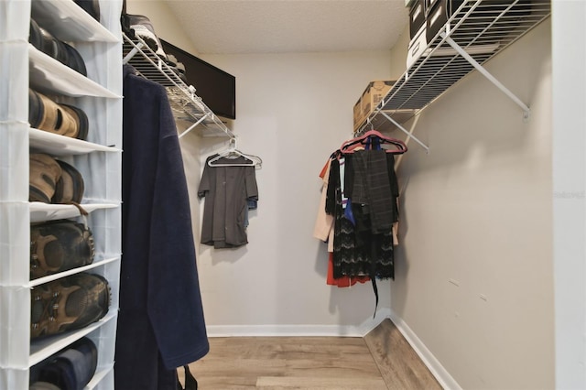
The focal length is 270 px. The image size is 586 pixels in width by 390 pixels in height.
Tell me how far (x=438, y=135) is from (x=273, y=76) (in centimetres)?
150

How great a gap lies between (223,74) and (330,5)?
946mm

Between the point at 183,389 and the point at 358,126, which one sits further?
the point at 358,126

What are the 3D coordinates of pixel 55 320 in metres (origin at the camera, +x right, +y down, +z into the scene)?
(-0.42, 0.22, 0.47)

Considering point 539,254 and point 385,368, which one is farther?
point 385,368

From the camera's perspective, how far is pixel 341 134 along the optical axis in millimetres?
2352

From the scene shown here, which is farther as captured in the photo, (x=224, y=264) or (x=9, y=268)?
(x=224, y=264)

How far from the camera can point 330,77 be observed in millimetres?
2369

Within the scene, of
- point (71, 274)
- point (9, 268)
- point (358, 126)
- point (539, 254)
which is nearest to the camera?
point (9, 268)

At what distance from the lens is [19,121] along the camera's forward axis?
38cm

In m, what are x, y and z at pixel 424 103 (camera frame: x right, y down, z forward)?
(0.82, -0.57, 1.66)

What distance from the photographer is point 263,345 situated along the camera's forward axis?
2.14 m

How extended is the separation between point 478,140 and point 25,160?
150 centimetres

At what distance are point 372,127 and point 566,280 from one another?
1.81 m

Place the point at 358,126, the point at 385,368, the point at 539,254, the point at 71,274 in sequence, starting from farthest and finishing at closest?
the point at 358,126 > the point at 385,368 > the point at 539,254 > the point at 71,274

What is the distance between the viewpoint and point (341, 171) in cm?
188

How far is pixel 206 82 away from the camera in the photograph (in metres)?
2.00

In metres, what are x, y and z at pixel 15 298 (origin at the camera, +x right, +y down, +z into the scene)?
(-0.40, 0.15, 0.38)

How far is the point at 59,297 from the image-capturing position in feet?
1.59

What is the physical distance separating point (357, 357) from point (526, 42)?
6.71ft

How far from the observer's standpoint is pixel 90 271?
0.56 m

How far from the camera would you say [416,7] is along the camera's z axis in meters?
1.18

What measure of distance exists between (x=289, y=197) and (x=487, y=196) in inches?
58.5
